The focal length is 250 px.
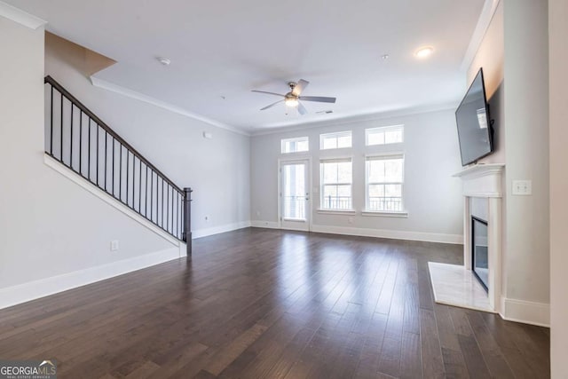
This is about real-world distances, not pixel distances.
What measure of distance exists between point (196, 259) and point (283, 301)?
7.03 ft

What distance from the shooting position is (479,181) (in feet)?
8.93

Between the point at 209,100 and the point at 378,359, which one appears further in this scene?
the point at 209,100

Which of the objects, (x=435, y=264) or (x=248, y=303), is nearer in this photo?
(x=248, y=303)

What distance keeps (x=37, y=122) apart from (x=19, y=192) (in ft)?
2.53

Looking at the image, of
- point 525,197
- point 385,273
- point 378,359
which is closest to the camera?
point 378,359

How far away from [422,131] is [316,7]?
13.7ft

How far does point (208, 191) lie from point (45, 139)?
318 centimetres

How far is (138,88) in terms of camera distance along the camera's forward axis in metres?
4.34

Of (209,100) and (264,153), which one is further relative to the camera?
(264,153)

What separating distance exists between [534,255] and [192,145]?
5904 mm

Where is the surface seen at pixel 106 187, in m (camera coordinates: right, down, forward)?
(-3.01, -0.03, 4.18)

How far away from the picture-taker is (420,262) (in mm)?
3934

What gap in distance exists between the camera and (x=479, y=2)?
7.67 ft

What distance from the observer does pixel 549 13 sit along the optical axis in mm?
984

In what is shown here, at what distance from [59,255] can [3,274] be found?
457 mm

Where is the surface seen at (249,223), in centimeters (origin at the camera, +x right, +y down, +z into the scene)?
(-108, 106, 775)

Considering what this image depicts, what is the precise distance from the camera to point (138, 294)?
282 centimetres

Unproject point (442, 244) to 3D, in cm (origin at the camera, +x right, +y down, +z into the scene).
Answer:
(329, 114, 511)

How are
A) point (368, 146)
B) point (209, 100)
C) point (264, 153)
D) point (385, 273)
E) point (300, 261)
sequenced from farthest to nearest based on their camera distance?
point (264, 153) > point (368, 146) > point (209, 100) > point (300, 261) > point (385, 273)

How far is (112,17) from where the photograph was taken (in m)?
2.57

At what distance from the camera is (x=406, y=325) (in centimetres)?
214

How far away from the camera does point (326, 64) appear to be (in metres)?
3.49
